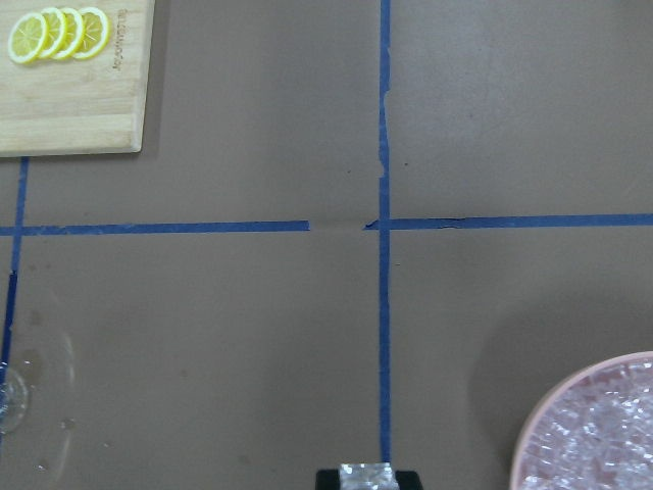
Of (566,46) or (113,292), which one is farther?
(113,292)

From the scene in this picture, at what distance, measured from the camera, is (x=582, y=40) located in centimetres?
43.3

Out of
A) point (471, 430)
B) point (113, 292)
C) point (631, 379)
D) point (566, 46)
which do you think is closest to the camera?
point (631, 379)

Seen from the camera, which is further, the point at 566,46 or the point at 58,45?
the point at 58,45

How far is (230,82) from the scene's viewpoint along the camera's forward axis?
492 millimetres

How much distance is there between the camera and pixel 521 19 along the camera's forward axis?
44.7cm

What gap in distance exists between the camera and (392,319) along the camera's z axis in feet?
1.407

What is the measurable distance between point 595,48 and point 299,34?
0.282 m

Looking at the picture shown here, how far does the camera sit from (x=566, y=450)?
0.343 metres

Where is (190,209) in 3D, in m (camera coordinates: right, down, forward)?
(-0.140, -0.034, 0.479)

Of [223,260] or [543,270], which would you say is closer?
[543,270]

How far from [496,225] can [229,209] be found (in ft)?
0.838

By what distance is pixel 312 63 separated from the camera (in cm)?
47.9

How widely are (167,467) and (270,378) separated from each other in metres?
0.130

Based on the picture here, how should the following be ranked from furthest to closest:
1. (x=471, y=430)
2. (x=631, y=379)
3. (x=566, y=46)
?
(x=566, y=46) → (x=471, y=430) → (x=631, y=379)

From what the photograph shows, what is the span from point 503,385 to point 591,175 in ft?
0.656

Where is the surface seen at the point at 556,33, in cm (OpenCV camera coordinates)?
(21.3, -19.6, 43.9)

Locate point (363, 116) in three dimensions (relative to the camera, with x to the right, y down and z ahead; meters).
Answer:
(0.035, -0.124, 0.461)

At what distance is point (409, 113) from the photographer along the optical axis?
1.488 feet

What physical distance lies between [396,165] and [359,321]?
5.92 inches

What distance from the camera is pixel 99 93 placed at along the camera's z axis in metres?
0.498

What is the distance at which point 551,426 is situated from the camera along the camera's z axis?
34.4 cm
